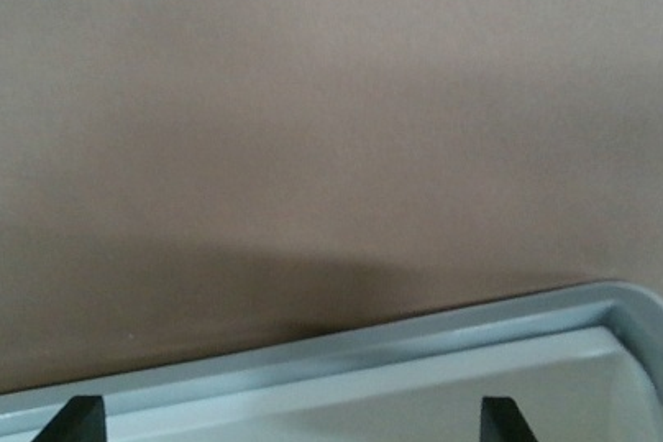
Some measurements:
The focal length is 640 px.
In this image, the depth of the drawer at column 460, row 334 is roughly 19.7 cm.
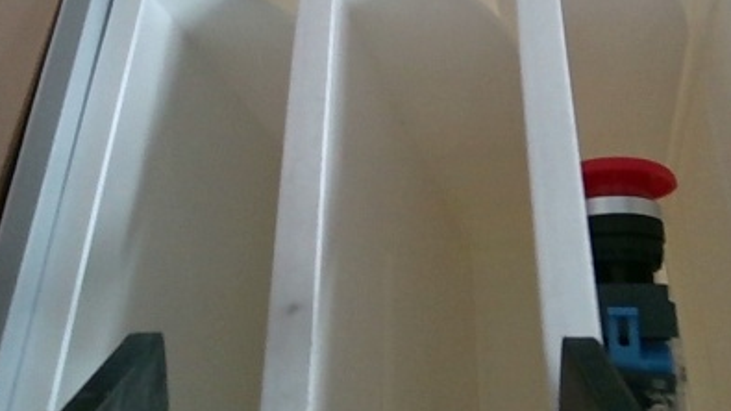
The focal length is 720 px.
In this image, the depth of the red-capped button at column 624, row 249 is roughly 21.1 cm.
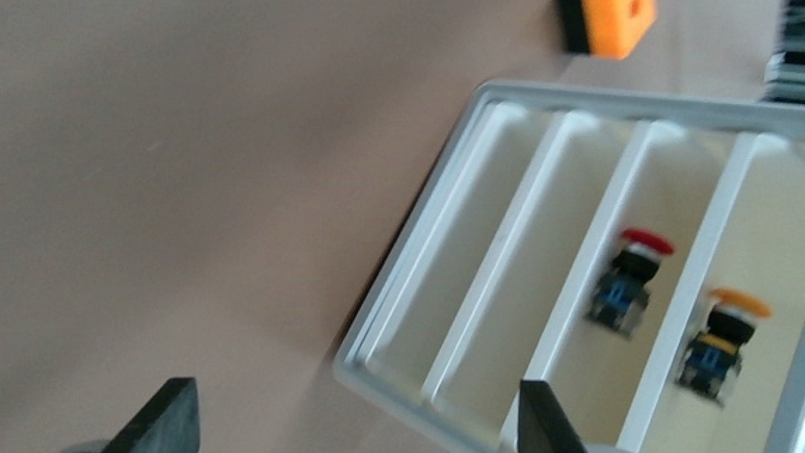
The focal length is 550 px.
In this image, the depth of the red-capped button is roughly 40.1 cm.
